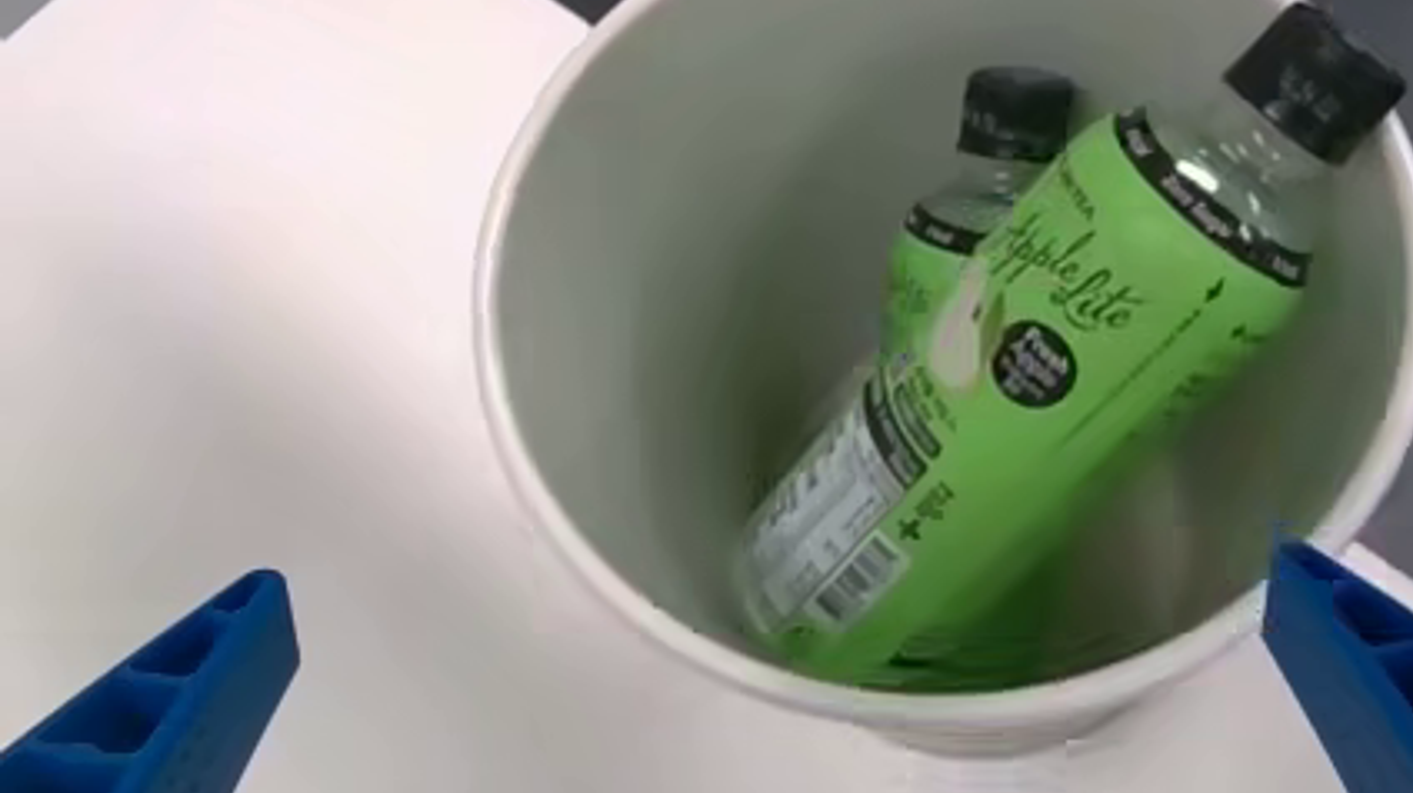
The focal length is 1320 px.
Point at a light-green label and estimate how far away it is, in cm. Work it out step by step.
Location: (1114, 298)
Opposite edges: (923, 338), (1086, 501)
Apparent span = √((1086 − 923)² + (501 − 338)²) = 231 px
Actual span ≈ 5.2 cm
Distance from the camera = focal length × actual span / apparent span = 1320 × 5.2 / 231 = 29.7 cm
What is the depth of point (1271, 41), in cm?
27.3
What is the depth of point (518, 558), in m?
0.504
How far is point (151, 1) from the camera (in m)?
0.690
